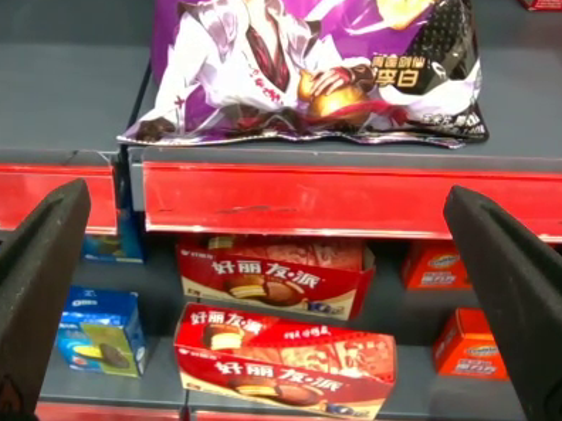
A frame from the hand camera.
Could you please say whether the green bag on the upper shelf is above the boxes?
The bag on the upper shelf is above the boxes, but it is purple rather than green.

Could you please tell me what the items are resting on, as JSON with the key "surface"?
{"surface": "dark grey shelves"}

camera to the spot at (41, 265) distance pls
Tell me briefly.
Roughly 8.6 centimeters from the viewpoint.

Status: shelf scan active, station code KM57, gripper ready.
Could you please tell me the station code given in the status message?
KM57

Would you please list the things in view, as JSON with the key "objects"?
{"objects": ["purple snack bag", "red snack boxes", "blue Oreo box", "orange-red boxes", "red shelf-edge strips", "dark shelves", "gripper fingers"]}

